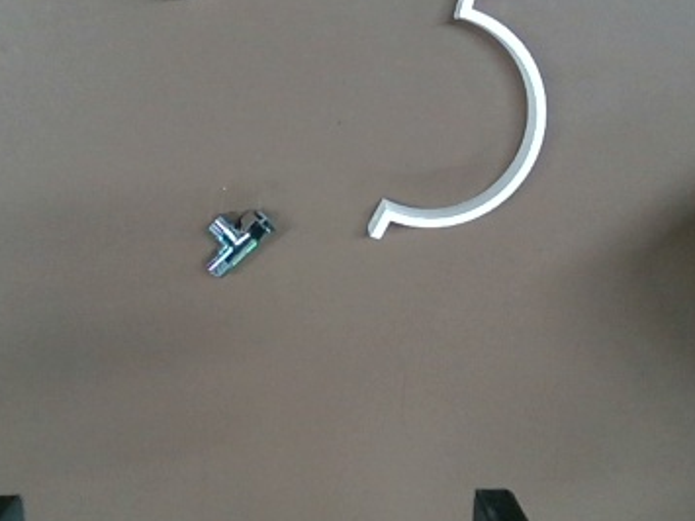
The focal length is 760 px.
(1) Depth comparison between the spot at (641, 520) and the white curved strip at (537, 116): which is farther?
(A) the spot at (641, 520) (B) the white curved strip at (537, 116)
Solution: A
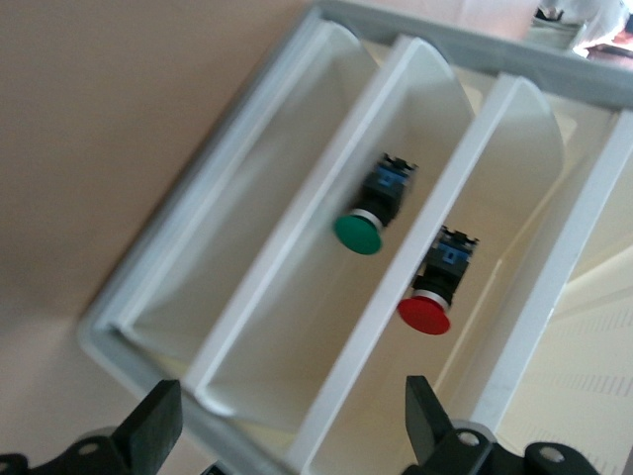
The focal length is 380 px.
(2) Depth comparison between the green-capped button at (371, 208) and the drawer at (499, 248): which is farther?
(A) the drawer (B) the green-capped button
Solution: A
